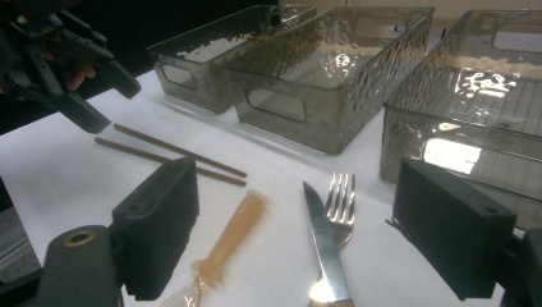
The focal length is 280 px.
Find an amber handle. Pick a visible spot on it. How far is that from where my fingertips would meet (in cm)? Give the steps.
Where the fingertips would meet: pixel (292, 169), depth ≈ 11.2 cm
Amber handle: pixel (207, 266), depth ≈ 20.5 cm
Ahead = object depth - fingertip depth = 20.5 - 11.2 = 9.3 cm
Right of the fingertips ≈ -5.5 cm
Down from the fingertips ≈ 7.7 cm
Straight-line distance = √(ahead² + right² + down²) = √(9.3² + (-5.5)² + 7.7²) = 13.3 cm
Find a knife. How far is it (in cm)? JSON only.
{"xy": [331, 287], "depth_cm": 17.8}
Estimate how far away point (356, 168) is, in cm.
27.0
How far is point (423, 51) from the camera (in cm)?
39.3
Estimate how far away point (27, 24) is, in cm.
23.8
